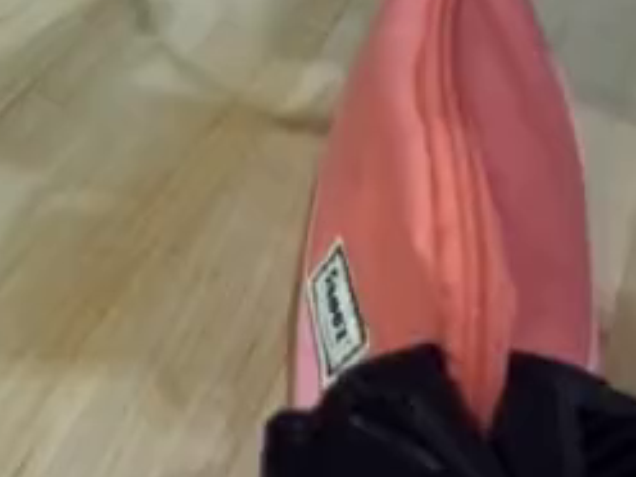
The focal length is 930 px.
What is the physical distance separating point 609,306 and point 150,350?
0.507 ft

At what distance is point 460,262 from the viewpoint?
0.618ft

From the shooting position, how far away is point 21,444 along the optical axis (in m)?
0.247

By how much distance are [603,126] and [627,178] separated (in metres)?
0.031

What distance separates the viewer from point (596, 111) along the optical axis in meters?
0.398

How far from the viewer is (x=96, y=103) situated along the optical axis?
13.95 inches

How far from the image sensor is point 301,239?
1.049 feet

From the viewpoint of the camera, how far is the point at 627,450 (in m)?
0.143

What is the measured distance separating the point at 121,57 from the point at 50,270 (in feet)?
0.386

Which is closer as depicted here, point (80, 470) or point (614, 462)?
point (614, 462)

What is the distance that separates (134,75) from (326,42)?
0.280 ft

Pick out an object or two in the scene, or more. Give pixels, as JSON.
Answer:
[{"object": "top ridge", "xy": [452, 165]}]

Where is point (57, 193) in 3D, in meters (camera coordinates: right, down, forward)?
(-0.090, -0.015, 0.317)

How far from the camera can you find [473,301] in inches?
7.26

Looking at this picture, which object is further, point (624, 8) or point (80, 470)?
point (624, 8)

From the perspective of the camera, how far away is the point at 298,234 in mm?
321

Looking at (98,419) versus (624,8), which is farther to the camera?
(624,8)

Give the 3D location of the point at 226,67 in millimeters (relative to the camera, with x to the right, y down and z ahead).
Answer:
(-37, -69, 382)
